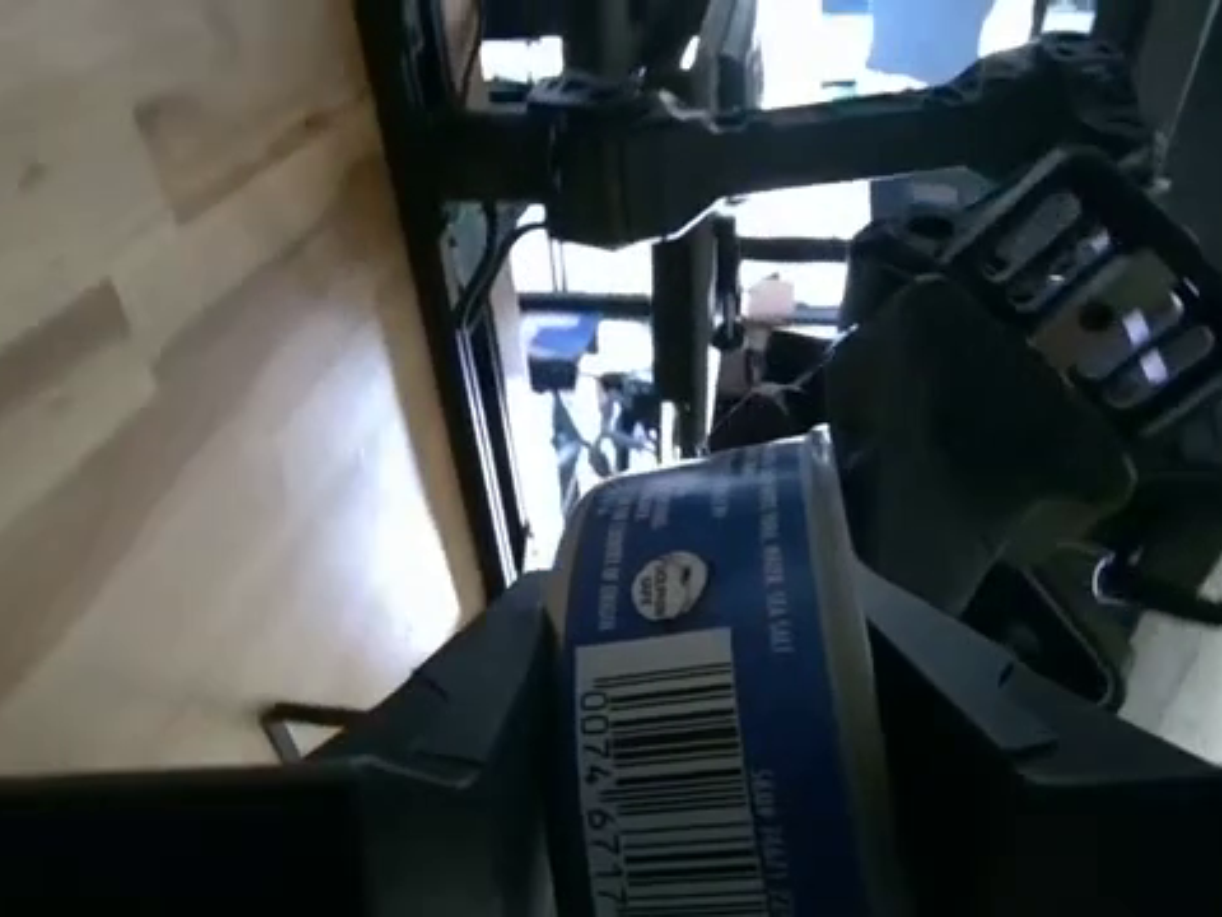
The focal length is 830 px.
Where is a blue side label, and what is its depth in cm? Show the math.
Pixel: (706, 778)
Opposite edges: (568, 714), (827, 678)
Apparent size = √((827 - 568)² + (714 - 678)²) = 261 px
True size ≈ 2.5 cm
Depth = focal length · true size / apparent size = 830 · 2.5 / 261 = 8.0 cm
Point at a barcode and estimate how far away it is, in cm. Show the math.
Pixel: (673, 857)
Opposite edges: (580, 792), (745, 771)
Apparent size = √((745 - 580)² + (792 - 771)²) = 166 px
True size ≈ 1.5 cm
Depth = focal length · true size / apparent size = 830 · 1.5 / 166 = 7.5 cm
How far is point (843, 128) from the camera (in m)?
0.453
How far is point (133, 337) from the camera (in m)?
0.277
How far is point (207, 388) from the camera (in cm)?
31.3
